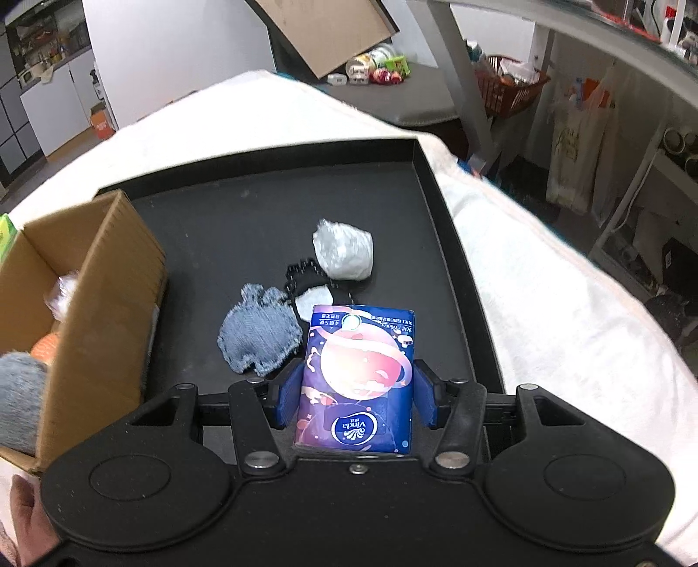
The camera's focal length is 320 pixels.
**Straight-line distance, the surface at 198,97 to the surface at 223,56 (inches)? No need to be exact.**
39 inches

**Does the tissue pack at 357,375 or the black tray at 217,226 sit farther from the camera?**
the black tray

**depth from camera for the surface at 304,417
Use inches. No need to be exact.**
5 inches

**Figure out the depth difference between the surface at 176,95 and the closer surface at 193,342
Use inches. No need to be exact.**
37 inches

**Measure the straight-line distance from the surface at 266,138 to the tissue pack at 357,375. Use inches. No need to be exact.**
16 inches

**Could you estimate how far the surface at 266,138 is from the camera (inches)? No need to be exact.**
16 inches

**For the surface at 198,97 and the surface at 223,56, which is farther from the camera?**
the surface at 223,56

